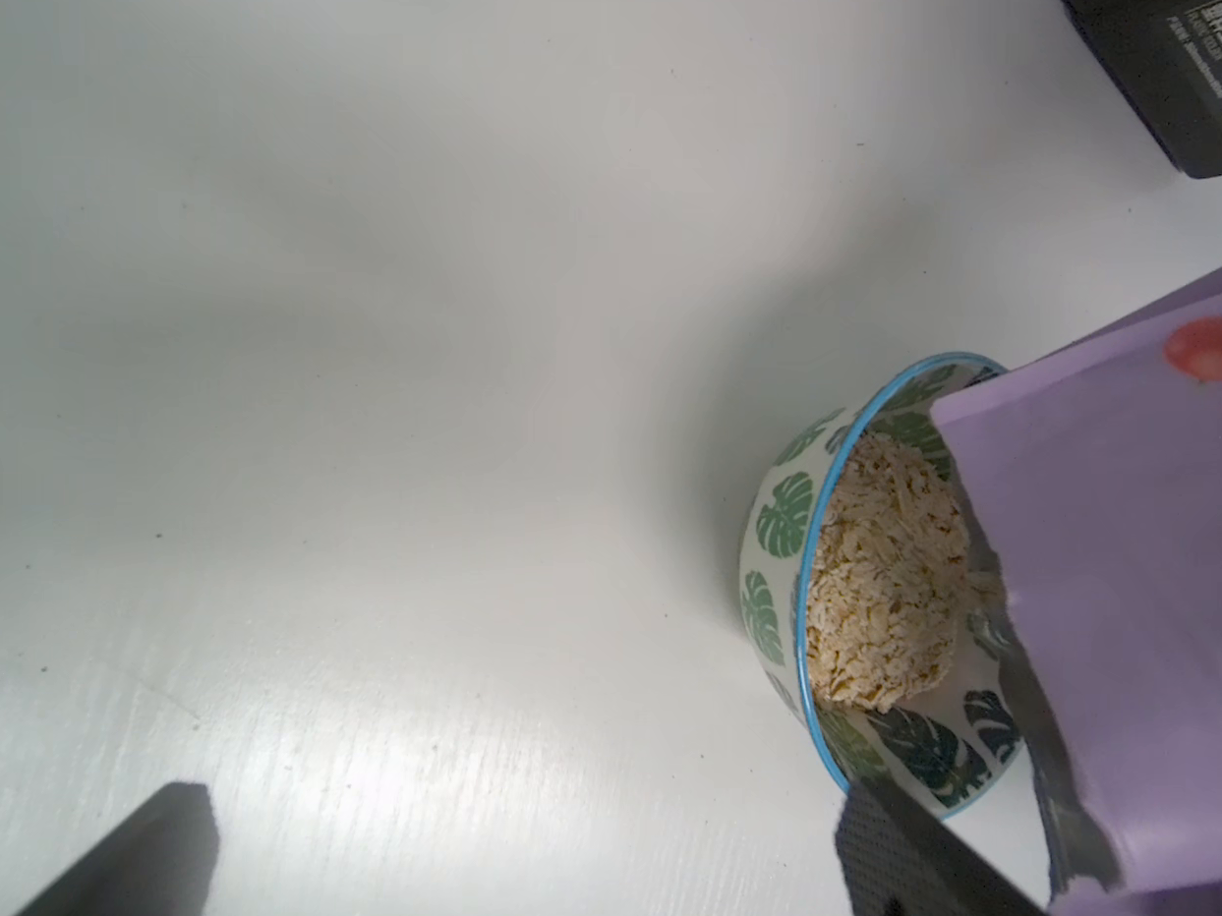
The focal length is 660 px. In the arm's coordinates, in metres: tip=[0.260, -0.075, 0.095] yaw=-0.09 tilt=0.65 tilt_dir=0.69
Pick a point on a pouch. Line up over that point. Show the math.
Pouch: at (1215, 580)
Spot straight below the gripper: (371, 636)
Gap right in the picture ≈ 0.125 m
Gap up in the picture ≈ 0.022 m
Picture right, in the arm's axes = (cos(yaw), sin(yaw)) = (cos(-0.09), sin(-0.09)) = (0.996, -0.090)
Picture up, in the arm's axes = (-sin(yaw), cos(yaw)) = (0.090, 0.996)
Move = gap right * picture right + gap up * picture up = 0.125 * (0.996, -0.090) + 0.022 * (0.090, 0.996) = (0.126, 0.011) m
Target = tip + move = (0.260, -0.075) + (0.126, 0.011) = (0.386, -0.064) m
Length of the move = sqrt(0.126^2 + 0.011^2) = 0.126 m
Lined up already (within 0.02 m)? 0.126 >= 0.02, so no
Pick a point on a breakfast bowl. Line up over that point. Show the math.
Breakfast bowl: at (778, 530)
Spot straight below the gripper: (371, 636)
Gap right in the picture ≈ 0.096 m
Gap up in the picture ≈ 0.023 m
Picture right, in the arm's axes = (cos(yaw), sin(yaw)) = (cos(-0.09), sin(-0.09)) = (0.996, -0.090)
Picture up, in the arm's axes = (-sin(yaw), cos(yaw)) = (0.090, 0.996)
Move = gap right * picture right + gap up * picture up = 0.096 * (0.996, -0.090) + 0.023 * (0.090, 0.996) = (0.098, 0.014) m
Target = tip + move = (0.260, -0.075) + (0.098, 0.014) = (0.358, -0.061) m
Length of the move = sqrt(0.098^2 + 0.014^2) = 0.099 m
Lined up already (within 0.02 m)? 0.099 >= 0.02, so no
